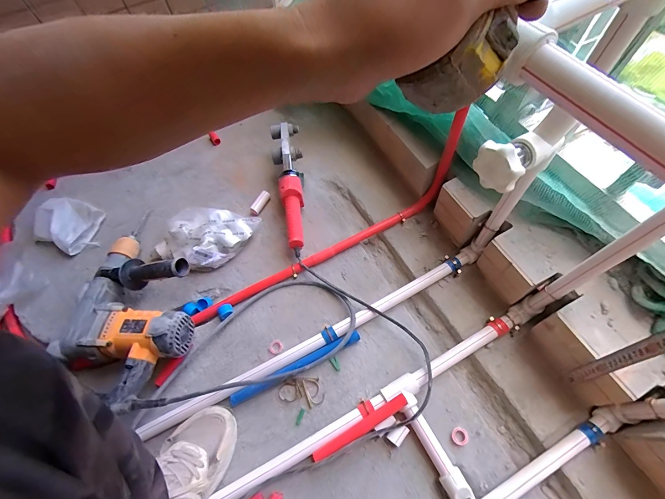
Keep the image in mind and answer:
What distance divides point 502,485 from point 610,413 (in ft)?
0.706

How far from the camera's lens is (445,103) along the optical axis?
0.622ft

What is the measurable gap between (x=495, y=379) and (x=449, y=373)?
85 millimetres

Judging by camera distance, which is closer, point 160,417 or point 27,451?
point 27,451

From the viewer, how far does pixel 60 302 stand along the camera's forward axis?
0.697 m

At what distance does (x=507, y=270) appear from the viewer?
1.917ft

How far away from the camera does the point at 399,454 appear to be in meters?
0.537

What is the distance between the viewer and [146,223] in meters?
0.756

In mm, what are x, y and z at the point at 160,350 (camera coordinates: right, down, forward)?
(-300, 176, 554)

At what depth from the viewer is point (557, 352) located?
1.774ft

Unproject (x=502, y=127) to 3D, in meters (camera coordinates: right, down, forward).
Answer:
(0.318, -0.228, 0.594)

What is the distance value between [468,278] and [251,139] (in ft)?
2.181

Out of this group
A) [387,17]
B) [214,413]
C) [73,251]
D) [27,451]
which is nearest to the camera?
[387,17]

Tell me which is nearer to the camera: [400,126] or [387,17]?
[387,17]

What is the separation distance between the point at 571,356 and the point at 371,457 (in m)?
0.369

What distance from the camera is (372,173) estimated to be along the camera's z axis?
857 mm

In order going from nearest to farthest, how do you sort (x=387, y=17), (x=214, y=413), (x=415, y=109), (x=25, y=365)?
(x=387, y=17) → (x=25, y=365) → (x=214, y=413) → (x=415, y=109)

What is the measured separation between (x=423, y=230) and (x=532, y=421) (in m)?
0.410

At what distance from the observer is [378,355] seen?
61.5 centimetres

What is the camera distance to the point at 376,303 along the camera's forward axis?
2.127ft

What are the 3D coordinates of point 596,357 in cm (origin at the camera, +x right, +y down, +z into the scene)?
(38.9, 15.9, 47.0)

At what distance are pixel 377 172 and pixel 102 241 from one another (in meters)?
0.702

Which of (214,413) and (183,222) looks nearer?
(214,413)
